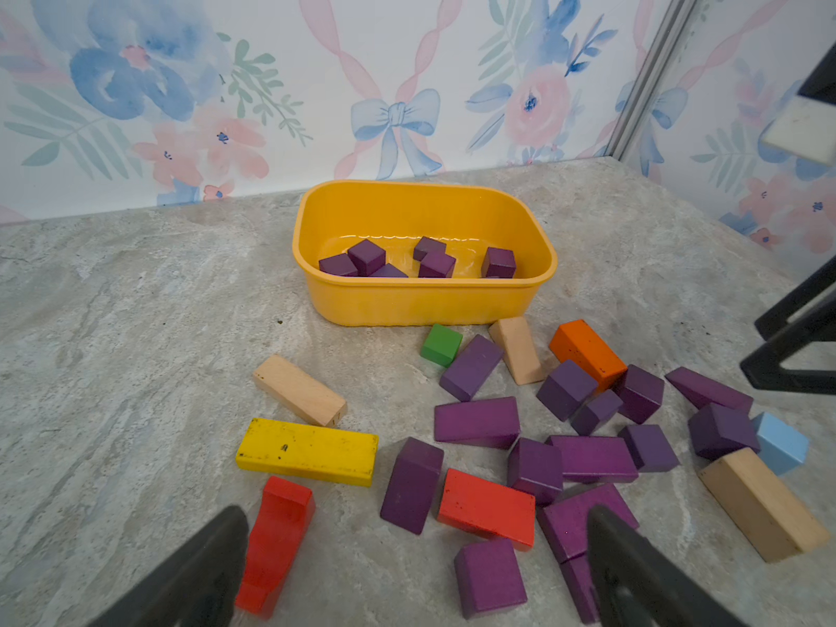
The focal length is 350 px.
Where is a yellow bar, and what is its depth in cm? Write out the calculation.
Location: (294, 449)
Opposite edges: (242, 442), (375, 461)
Size in the image = √((375 − 242)² + (461 − 442)²) = 134 px
Actual size ≈ 8.9 cm
Depth = focal length × actual size ÷ size in the image = 350 × 8.9 ÷ 134 = 23.2 cm
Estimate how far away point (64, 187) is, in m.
0.40
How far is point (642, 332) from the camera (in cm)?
37.3
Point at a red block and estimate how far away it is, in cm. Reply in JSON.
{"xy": [277, 532], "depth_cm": 20.3}
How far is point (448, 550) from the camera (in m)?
0.22
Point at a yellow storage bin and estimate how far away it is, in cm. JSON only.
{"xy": [350, 212], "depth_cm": 40.0}
